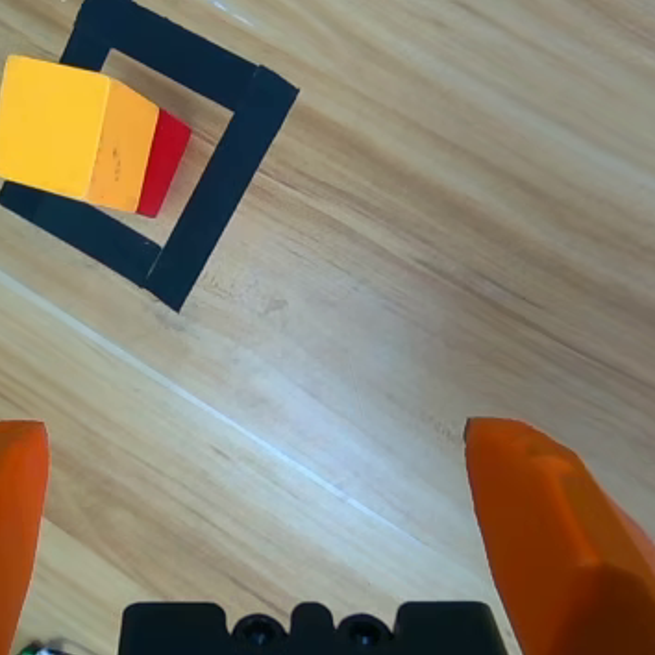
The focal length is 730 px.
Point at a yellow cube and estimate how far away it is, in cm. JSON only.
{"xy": [74, 130], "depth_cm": 22.8}
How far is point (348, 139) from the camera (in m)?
0.283
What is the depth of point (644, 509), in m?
0.271
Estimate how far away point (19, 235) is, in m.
0.330
